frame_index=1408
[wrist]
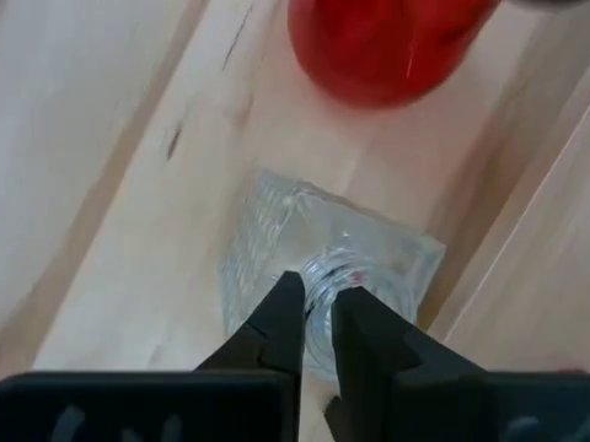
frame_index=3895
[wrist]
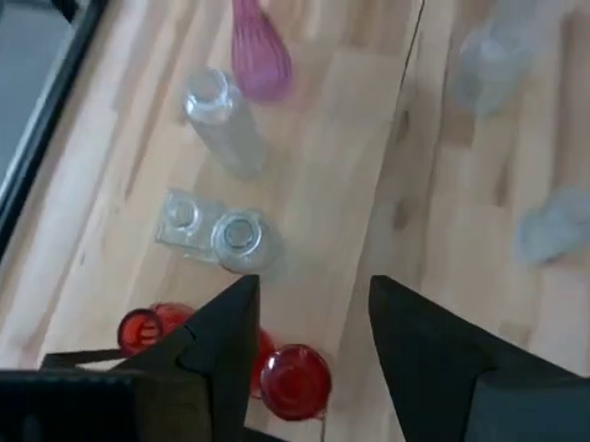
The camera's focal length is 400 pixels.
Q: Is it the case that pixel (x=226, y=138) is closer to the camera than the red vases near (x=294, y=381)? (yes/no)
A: no
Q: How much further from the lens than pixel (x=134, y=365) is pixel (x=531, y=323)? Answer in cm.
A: approx. 35.2cm
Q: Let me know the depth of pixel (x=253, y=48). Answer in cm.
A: approx. 41.0cm
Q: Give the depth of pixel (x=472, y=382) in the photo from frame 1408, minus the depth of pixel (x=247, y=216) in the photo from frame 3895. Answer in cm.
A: -28.8cm
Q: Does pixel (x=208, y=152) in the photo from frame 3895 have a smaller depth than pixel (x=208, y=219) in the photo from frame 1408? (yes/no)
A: no
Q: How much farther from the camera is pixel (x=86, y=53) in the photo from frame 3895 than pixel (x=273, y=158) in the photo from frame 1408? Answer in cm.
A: 40.2cm
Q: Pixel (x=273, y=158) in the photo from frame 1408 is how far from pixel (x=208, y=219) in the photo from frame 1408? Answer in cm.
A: approx. 3.7cm
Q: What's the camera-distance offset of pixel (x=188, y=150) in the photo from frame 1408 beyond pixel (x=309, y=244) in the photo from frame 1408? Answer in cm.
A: approx. 4.6cm
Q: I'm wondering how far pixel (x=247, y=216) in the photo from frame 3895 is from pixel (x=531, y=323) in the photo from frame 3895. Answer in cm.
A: approx. 31.6cm
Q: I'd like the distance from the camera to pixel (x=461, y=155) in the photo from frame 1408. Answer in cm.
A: approx. 18.7cm
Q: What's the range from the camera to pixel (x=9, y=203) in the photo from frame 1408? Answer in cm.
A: approx. 14.9cm
